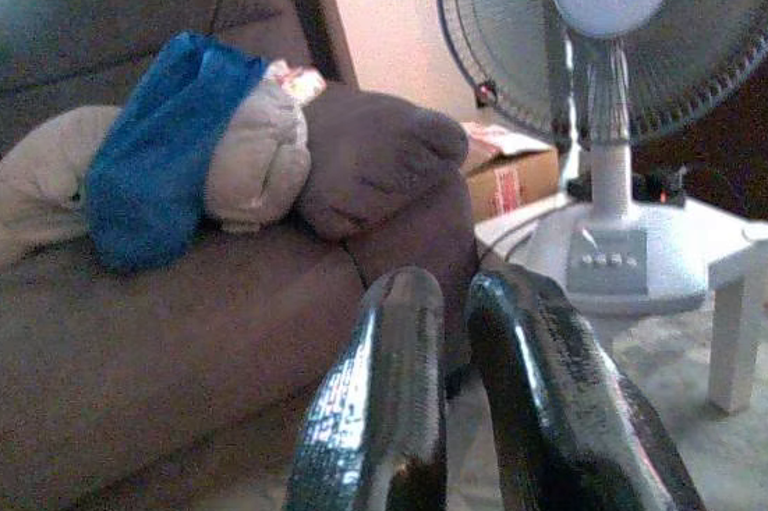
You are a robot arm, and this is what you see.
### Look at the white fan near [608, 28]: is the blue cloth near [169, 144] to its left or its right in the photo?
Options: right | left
left

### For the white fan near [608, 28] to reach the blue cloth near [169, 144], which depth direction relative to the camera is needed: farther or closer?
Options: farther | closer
farther

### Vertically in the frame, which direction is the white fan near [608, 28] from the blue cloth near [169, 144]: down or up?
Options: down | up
up

